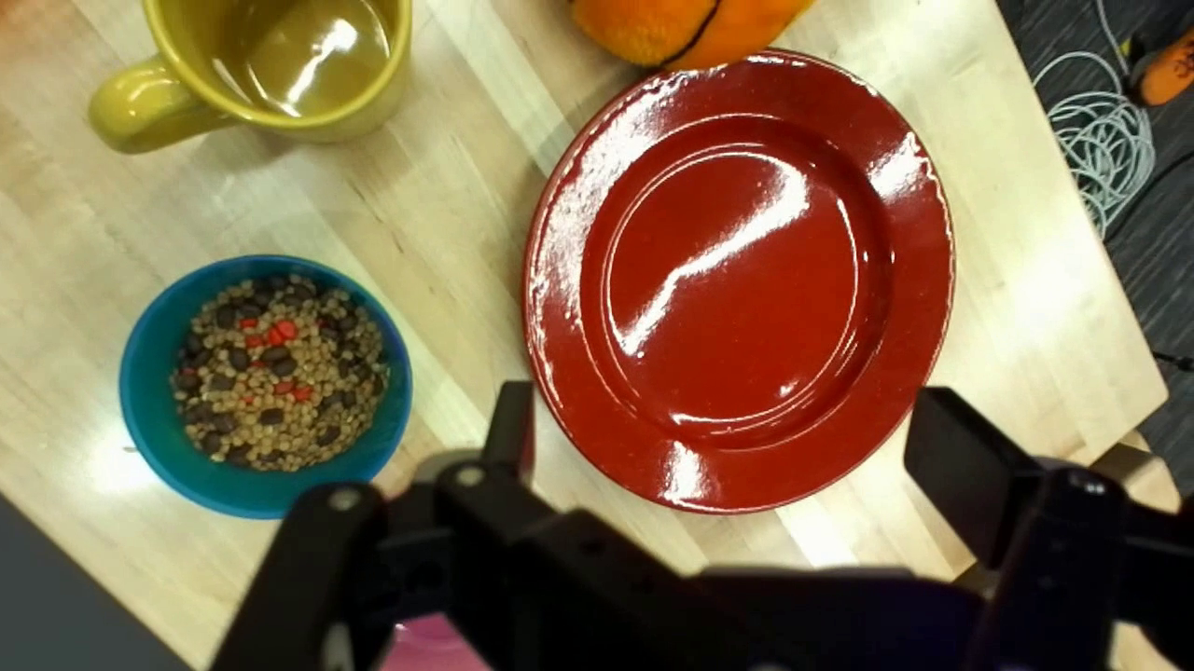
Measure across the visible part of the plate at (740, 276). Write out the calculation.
True span ≈ 24.9 cm
Opposite edges: (525, 330), (952, 240)
Apparent span = √((952 - 525)² + (330 - 240)²) = 436 px
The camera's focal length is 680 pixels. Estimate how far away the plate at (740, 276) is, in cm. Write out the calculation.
Depth = focal length · true span / apparent span = 680 · 24.9 / 436 = 38.8 cm
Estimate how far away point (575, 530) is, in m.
0.093
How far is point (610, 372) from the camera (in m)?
0.381
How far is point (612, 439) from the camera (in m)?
0.375
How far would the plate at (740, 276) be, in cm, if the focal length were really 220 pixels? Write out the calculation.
Depth = focal length · true span / apparent span = 220 · 24.9 / 436 = 12.6 cm
